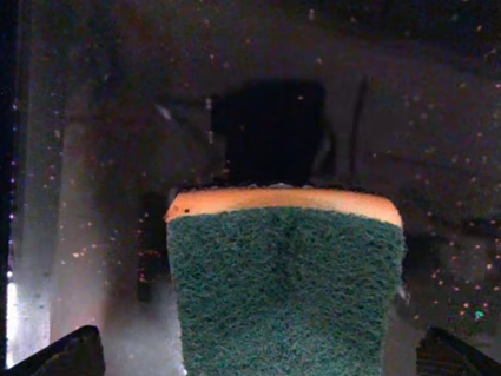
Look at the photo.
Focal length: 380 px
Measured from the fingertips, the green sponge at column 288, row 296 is 1.7 centimetres away.
